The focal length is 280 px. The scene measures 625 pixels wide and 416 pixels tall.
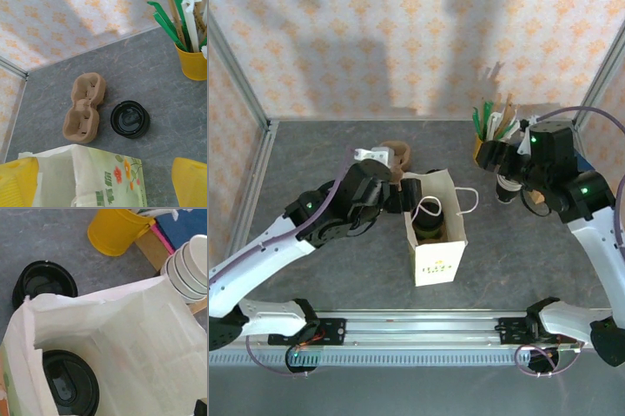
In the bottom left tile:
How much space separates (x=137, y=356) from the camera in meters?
0.253

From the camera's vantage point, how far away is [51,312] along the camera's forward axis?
0.567ft

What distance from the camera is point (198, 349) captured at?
0.660 ft

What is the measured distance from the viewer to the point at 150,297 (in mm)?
211

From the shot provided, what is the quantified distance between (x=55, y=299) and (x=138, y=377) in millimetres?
136

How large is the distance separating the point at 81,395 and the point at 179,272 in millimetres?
241

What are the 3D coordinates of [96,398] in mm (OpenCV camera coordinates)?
(-8, 93, 298)

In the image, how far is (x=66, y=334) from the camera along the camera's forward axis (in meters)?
0.253

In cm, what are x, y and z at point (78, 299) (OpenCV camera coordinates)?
(-1.6, -0.8, 17.7)

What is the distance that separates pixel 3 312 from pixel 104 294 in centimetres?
26.8

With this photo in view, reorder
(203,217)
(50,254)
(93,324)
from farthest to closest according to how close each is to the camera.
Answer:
(203,217), (50,254), (93,324)

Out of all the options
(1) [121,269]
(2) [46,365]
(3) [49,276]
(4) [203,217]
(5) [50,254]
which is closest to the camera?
(2) [46,365]

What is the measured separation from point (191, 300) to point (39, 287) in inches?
9.33

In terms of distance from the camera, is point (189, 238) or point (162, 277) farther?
point (189, 238)

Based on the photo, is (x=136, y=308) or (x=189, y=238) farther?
(x=189, y=238)

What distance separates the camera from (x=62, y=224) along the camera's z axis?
540 millimetres

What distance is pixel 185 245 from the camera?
42.8 cm

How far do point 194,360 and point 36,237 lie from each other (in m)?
0.389

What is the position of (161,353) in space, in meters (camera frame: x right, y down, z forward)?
(0.046, 0.033, 0.230)

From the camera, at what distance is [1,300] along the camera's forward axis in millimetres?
418

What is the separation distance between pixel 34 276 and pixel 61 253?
12.5cm

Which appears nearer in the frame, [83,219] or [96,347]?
[96,347]

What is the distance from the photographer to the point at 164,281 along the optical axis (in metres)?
0.205
